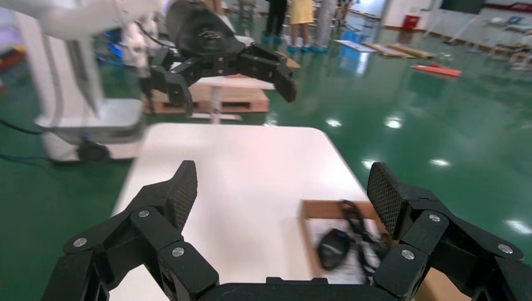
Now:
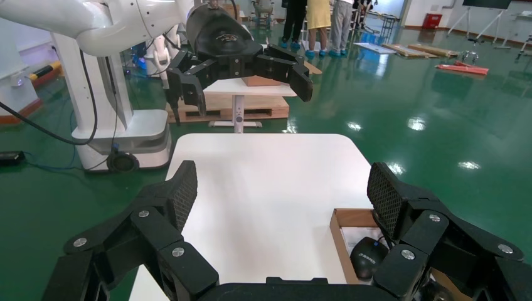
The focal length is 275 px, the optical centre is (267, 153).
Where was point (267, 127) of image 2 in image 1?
[246, 120]
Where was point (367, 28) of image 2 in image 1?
[348, 26]
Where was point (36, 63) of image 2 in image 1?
[0, 45]
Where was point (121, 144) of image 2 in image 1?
[91, 134]
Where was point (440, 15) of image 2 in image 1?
[418, 18]
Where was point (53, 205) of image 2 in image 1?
[15, 197]
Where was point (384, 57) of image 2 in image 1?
[364, 55]
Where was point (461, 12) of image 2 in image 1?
[437, 15]
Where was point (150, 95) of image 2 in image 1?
[124, 84]
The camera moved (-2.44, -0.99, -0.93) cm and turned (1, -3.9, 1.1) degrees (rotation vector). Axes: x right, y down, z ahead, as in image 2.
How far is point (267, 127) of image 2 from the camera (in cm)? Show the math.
Match in image 1: (246, 120)
Lens distortion: small
Corrected for the turn = (246, 120) rotated by (-1, 3.9, -1.1) degrees = (264, 125)
Shift in x = 264 - 267 = -3 px, too small to triangulate
Depth ~ 253.2 cm
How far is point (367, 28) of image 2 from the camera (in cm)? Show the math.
Match in image 1: (348, 26)
Lens distortion: small
Corrected for the turn = (348, 26) rotated by (-1, 3.9, -1.1) degrees = (366, 27)
Shift in x = 366 - 367 = -1 px, too small to triangulate
Depth ~ 533.0 cm
